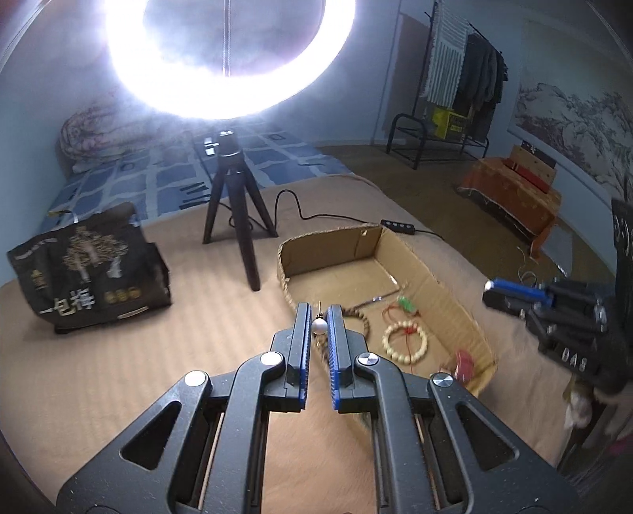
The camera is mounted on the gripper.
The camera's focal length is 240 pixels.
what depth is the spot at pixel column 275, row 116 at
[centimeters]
143 centimetres
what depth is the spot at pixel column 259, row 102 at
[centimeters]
22 centimetres
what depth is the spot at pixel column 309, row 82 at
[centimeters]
22 centimetres
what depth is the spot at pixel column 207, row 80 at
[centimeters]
18 centimetres
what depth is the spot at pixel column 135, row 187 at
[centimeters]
51 centimetres
